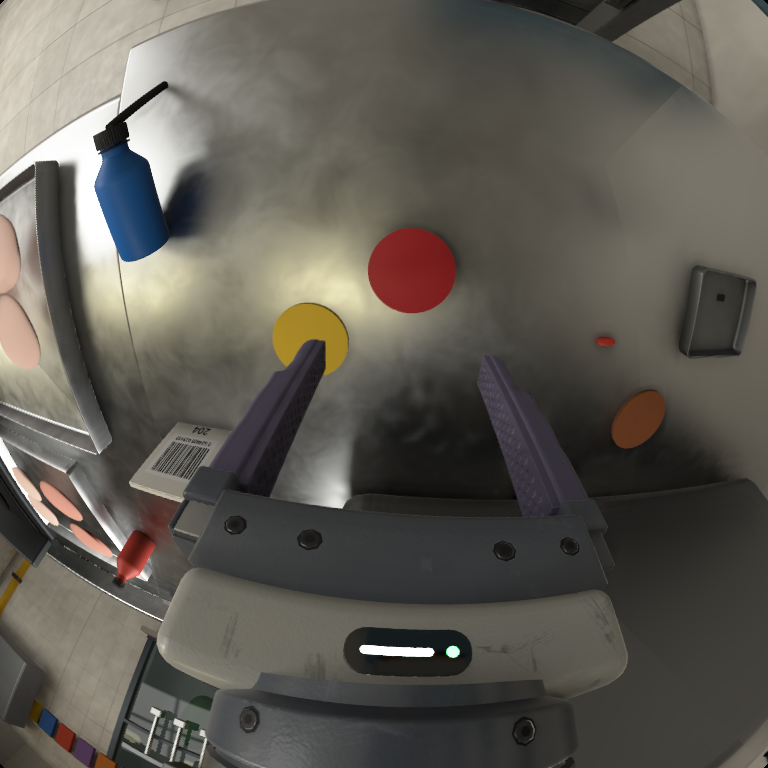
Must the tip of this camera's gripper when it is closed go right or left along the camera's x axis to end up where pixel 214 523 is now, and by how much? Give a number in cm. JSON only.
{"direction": "left", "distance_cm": 4.3}

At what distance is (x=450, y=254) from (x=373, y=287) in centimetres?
7.3

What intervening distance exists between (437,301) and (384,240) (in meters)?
0.07

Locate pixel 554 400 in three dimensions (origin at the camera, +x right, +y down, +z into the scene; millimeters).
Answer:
(189, 18, 327)

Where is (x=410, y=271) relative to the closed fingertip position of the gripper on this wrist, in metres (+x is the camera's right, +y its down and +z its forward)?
(0.012, -0.084, 0.098)

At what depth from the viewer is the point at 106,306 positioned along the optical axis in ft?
1.04

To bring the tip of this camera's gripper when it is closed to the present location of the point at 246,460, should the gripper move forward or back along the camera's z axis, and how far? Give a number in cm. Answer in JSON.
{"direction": "back", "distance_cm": 8.4}

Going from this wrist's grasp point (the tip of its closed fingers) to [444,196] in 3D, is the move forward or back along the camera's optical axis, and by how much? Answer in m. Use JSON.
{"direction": "forward", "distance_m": 0.071}

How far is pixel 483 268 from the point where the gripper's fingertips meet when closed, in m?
0.16

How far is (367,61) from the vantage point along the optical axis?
0.18 meters

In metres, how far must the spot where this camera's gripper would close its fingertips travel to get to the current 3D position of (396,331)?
0.14

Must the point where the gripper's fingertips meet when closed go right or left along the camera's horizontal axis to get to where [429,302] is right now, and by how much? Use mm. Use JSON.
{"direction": "right", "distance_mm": 30}

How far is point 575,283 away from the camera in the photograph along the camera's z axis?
0.26 metres

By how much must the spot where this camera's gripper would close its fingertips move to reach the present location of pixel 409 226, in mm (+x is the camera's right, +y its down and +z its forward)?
(12, -122, 86)

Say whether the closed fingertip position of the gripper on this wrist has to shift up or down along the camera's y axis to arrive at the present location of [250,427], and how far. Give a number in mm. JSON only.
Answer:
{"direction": "down", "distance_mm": 25}

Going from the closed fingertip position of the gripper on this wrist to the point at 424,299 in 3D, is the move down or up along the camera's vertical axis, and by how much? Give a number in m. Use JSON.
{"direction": "up", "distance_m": 0.062}

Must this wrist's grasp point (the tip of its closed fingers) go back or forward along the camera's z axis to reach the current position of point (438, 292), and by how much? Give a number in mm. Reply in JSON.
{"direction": "forward", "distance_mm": 106}

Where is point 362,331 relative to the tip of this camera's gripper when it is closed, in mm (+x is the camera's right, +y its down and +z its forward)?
(-30, -38, 136)

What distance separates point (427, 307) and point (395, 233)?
7.1 centimetres

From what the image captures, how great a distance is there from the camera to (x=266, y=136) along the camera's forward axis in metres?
0.21
